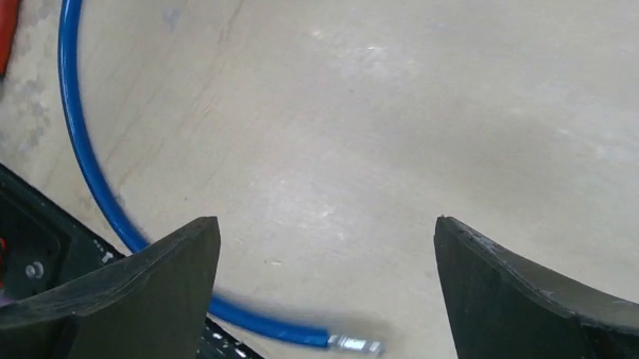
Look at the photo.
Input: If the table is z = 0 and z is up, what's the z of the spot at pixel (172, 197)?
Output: 0.0 cm.
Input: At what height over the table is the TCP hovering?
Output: 12.7 cm.
